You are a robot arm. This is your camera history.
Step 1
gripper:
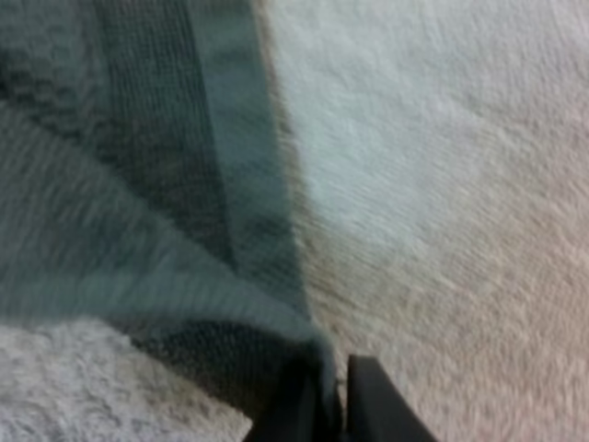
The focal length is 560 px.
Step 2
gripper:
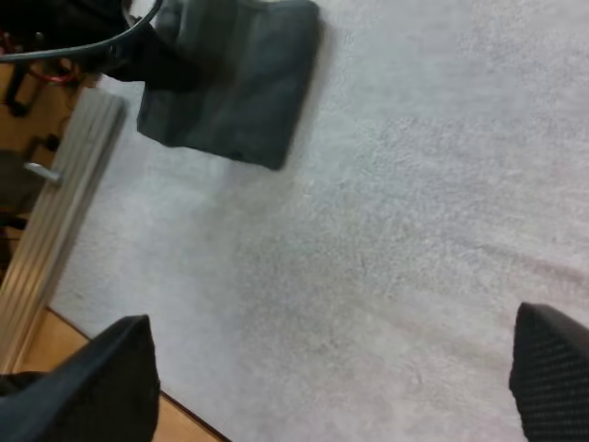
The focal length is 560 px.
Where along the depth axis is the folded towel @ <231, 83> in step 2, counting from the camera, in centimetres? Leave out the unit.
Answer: 52.3
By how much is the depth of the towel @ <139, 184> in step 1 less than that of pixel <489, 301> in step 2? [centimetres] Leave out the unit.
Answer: 23.4
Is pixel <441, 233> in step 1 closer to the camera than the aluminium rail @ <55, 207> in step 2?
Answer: yep
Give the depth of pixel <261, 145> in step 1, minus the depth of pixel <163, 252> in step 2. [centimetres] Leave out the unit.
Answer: -41.9
